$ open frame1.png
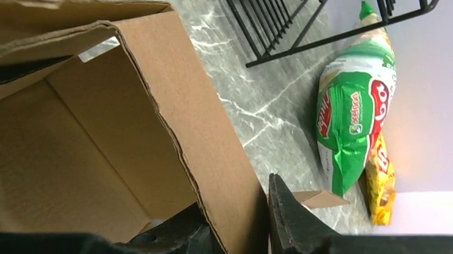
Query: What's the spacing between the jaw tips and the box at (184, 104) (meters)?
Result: 0.067
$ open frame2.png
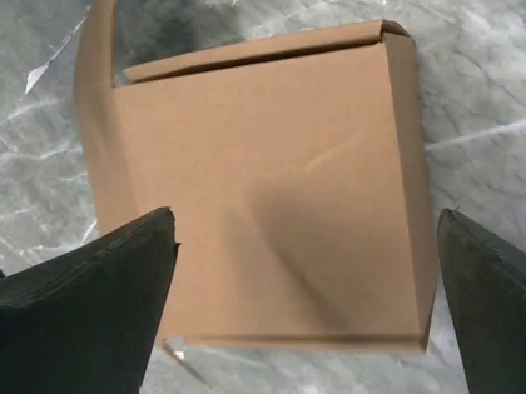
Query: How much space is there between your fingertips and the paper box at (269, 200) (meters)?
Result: 0.029
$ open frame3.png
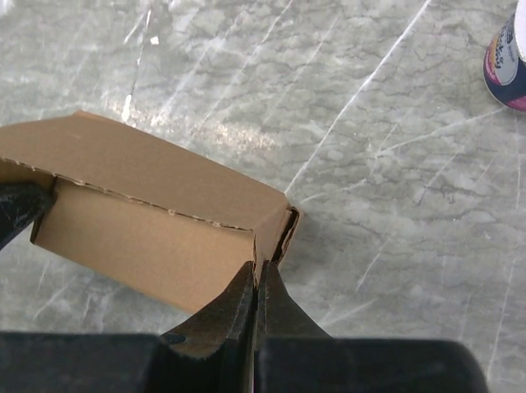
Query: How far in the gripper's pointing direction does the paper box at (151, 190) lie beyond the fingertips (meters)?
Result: 0.020
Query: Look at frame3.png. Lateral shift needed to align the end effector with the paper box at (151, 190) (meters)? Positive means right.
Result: -0.041
